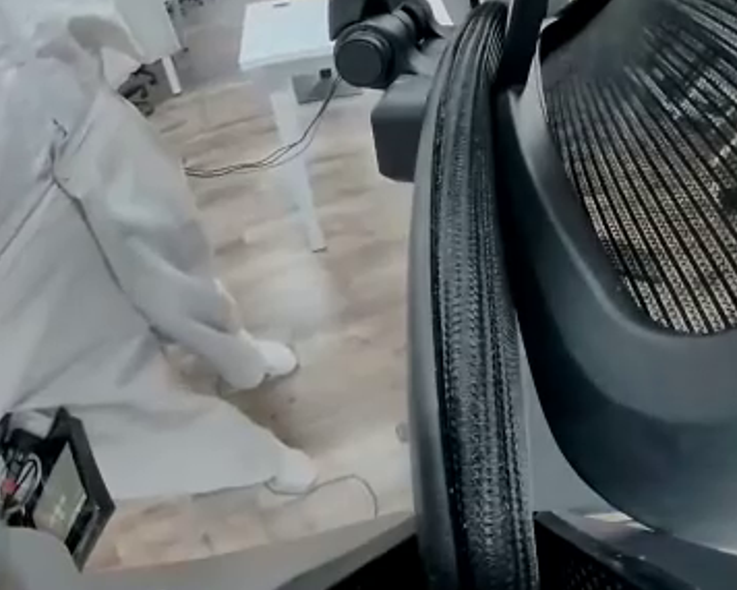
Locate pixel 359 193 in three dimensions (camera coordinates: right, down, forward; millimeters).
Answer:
(-52, -437, 1403)

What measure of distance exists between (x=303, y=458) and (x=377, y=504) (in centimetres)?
25.8

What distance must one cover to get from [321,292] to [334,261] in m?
0.134

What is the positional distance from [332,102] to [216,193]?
0.855 meters

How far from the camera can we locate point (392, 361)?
1.024 m

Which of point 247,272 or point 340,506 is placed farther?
point 247,272

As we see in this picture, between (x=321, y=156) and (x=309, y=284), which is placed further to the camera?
(x=321, y=156)

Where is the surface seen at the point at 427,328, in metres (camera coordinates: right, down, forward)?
(0.014, 0.008, 0.074)

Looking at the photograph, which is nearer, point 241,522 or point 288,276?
point 241,522

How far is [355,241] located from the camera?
1.270 metres

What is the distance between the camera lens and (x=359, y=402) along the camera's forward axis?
0.971 metres

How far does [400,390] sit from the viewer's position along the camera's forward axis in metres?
0.975

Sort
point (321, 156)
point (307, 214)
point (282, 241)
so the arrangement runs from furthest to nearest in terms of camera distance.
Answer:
point (321, 156) → point (282, 241) → point (307, 214)

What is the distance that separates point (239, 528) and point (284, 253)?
940 millimetres

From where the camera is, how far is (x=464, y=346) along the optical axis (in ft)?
0.227

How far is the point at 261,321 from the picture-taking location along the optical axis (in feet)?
3.728

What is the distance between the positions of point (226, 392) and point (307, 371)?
0.274 meters

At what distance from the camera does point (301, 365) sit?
1.052m

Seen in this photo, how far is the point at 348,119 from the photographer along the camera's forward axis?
5.621 feet

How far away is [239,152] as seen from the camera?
5.283ft

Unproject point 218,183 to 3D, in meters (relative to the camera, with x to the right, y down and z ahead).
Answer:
(-0.712, -0.518, 1.503)

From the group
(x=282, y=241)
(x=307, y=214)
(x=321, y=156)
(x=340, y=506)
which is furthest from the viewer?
(x=321, y=156)

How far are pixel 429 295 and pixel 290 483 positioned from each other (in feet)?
3.206
